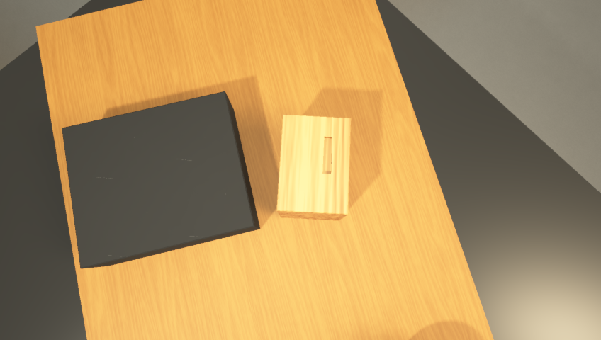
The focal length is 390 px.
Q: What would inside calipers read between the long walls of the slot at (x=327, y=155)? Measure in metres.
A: 0.006m
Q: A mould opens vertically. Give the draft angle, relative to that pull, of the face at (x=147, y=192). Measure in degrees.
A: 90 degrees
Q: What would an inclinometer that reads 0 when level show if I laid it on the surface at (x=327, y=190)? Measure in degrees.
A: 0 degrees
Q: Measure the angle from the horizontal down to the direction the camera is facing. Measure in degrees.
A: 79 degrees
